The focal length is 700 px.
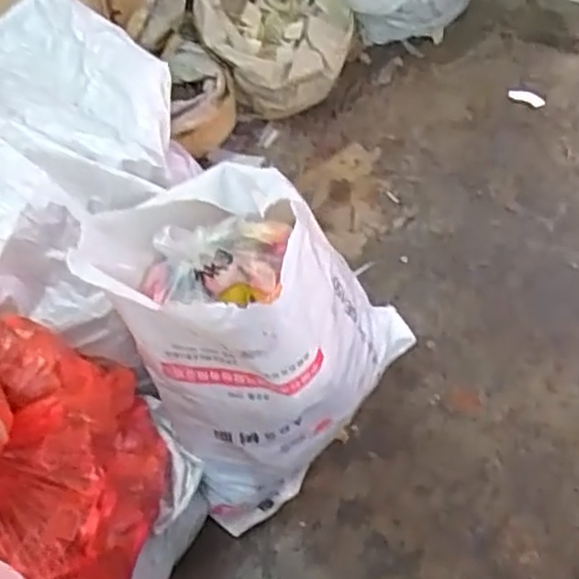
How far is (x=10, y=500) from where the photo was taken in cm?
93.3

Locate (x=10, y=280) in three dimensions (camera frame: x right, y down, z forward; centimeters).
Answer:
(-41.6, -1.1, 110.9)

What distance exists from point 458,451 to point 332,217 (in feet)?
1.871

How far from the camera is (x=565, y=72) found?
1631 mm

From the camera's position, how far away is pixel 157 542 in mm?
1110

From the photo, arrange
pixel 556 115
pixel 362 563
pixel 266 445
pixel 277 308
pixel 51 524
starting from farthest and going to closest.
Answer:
pixel 556 115, pixel 362 563, pixel 266 445, pixel 51 524, pixel 277 308

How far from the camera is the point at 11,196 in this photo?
1.073 metres

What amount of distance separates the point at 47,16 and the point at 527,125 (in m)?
1.026

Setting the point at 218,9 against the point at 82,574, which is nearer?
the point at 82,574

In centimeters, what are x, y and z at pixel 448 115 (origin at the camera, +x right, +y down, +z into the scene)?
(37.6, -40.8, 163.9)

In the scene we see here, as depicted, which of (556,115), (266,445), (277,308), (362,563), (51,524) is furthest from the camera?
(556,115)

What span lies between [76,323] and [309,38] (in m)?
0.850

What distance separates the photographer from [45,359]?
99.3 centimetres

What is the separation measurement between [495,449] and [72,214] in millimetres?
808

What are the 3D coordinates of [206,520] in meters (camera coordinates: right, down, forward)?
(-0.137, 0.393, 1.188)

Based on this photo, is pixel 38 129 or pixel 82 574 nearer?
pixel 82 574

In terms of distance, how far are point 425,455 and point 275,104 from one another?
83.9 centimetres

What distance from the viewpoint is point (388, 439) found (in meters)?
1.259

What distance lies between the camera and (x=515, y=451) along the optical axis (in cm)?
120.6

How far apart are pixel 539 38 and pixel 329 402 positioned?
4.012 ft

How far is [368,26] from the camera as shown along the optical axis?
169.3cm

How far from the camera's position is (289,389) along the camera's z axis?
938 millimetres

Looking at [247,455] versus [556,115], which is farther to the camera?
[556,115]
